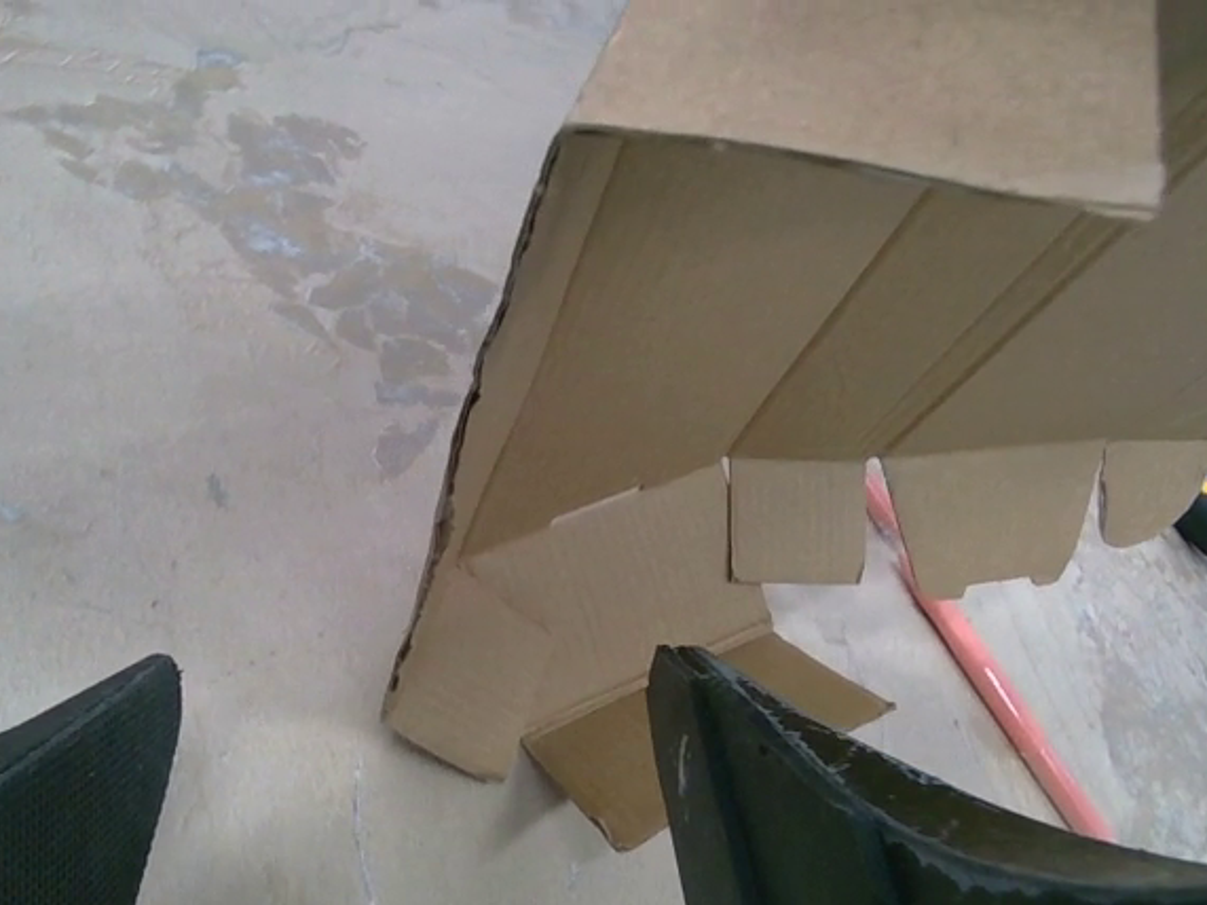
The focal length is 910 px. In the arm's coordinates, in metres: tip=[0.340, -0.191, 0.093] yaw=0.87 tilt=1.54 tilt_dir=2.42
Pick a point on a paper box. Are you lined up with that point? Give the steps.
Paper box: at (1049, 333)
Going straight down, the gripper lands at: (284, 830)
Gap right in the picture ≈ 0.139 m
Gap up in the picture ≈ 0.098 m
Picture right, in the arm's axes = (cos(yaw), sin(yaw)) = (cos(0.87), sin(0.87)) = (0.645, 0.764)
Picture up, in the arm's axes = (-sin(yaw), cos(yaw)) = (-0.764, 0.645)
Move = gap right × picture right + gap up × picture up = 0.139 × (0.645, 0.764) + 0.098 × (-0.764, 0.645) = (0.015, 0.169) m
Target = tip + move = (0.340, -0.191) + (0.015, 0.169) = (0.355, -0.022) m
Length of the move = √(0.015² + 0.169²) = 0.170 m
Lined up (within 0.02 m)? 0.170 ≥ 0.02, so no
